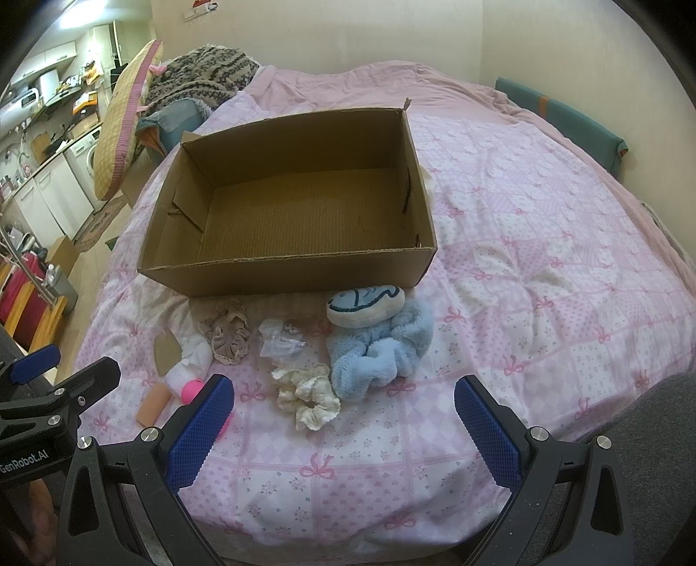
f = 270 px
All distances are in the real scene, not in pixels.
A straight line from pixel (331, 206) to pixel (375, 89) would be 121.3 centimeters long.
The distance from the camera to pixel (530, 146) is 59.9 centimeters.
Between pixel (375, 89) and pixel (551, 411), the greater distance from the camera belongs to pixel (375, 89).
